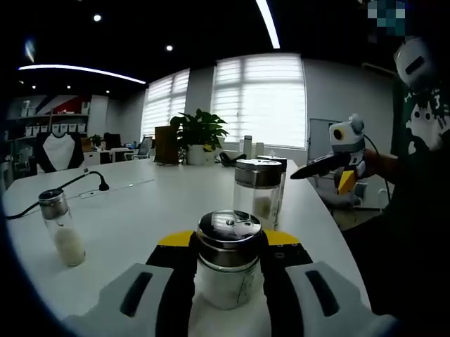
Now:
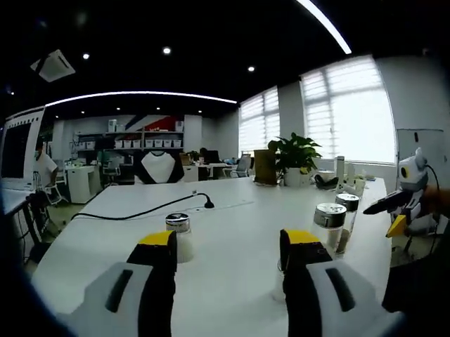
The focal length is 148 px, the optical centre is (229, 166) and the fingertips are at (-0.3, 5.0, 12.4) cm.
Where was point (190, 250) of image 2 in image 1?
[79, 246]
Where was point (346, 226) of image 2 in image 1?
[281, 187]
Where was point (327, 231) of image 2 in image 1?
[257, 192]
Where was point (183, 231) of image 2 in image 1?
[60, 214]
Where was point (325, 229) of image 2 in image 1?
[253, 190]
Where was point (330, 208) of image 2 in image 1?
[258, 161]
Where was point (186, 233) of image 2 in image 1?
[64, 218]
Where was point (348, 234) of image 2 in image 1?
[279, 201]
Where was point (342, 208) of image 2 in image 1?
[274, 162]
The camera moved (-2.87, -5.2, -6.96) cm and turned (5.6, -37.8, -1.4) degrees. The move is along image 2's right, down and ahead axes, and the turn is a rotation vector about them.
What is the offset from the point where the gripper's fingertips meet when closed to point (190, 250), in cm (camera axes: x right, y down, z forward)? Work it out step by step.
Same point in image 1: (79, 246)
Lens distortion: too large to triangulate
Depth by eye ≈ 23.8 cm
Right of the camera ≈ -7.3 cm
Down from the camera ≈ 15.6 cm
Offset = (right, down, depth) − fingertips = (-7.3, 15.6, 23.8) − (-0.3, 5.0, 12.4) = (-7.0, 10.6, 11.4) cm
Would the fingertips close on that exact spot? no
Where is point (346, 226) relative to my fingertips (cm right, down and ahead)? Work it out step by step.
Same point in image 1: (281, 187)
Lens distortion: too large to triangulate
Depth by eye ≈ 20.1 cm
Right of the camera ≈ 22.4 cm
Down from the camera ≈ 11.5 cm
Offset = (right, down, depth) − fingertips = (22.4, 11.5, 20.1) − (-0.3, 5.0, 12.4) = (22.7, 6.5, 7.7) cm
Would the fingertips close on that exact spot? no
